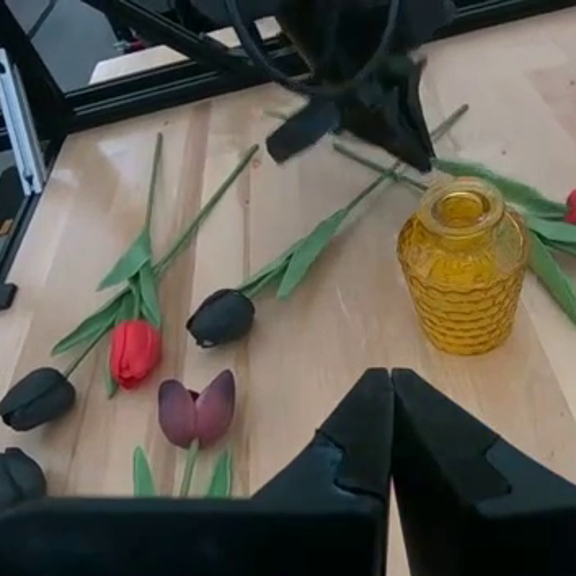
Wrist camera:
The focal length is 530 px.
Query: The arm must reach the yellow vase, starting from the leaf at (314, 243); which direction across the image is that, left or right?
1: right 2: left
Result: 1
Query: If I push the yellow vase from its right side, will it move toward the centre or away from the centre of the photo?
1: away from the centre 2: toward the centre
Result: 2
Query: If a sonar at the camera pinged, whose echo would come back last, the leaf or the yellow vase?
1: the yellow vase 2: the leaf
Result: 2
